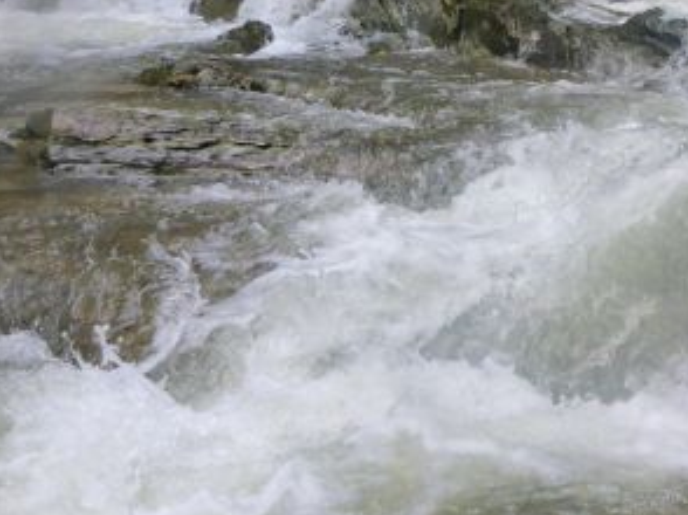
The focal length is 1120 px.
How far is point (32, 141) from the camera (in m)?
6.660
